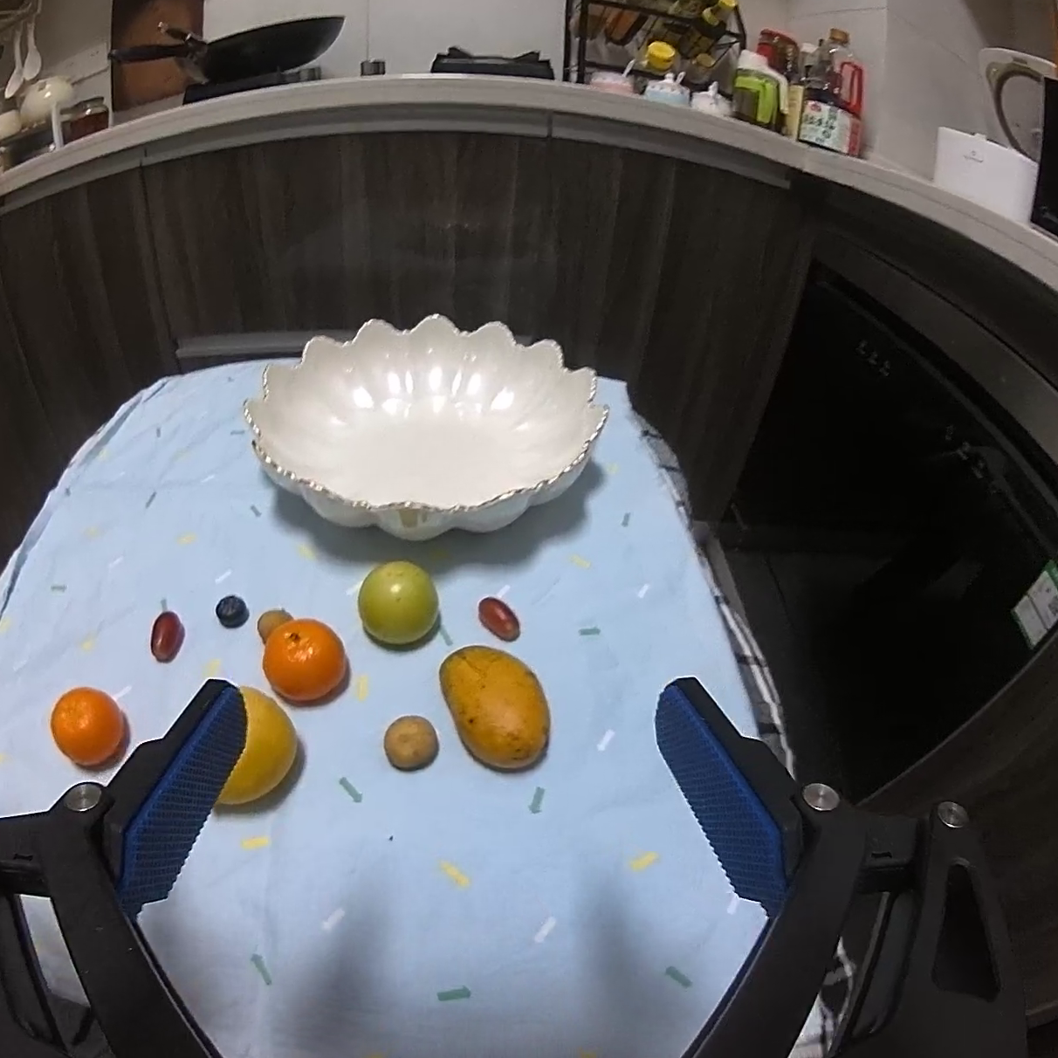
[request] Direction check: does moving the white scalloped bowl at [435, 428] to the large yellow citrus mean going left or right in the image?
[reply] left
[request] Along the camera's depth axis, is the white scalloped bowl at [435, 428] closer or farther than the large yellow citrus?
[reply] farther
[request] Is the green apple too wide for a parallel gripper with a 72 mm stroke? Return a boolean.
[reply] false
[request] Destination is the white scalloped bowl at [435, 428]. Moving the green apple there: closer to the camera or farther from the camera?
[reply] farther
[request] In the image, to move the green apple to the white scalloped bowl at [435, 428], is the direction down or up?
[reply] up
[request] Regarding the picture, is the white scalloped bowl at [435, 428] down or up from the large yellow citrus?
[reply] up
